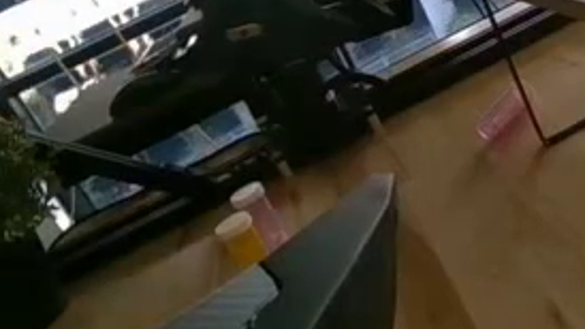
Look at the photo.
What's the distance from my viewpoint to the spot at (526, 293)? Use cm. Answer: 38.6 cm, roughly.
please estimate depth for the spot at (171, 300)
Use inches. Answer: Approximately 25.0 in.
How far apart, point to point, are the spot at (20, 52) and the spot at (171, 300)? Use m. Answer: 3.309 m
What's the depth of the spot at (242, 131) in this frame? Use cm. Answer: It's about 88.4 cm away.
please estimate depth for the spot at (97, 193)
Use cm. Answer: It's 89.2 cm away.
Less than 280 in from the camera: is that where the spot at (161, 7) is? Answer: yes
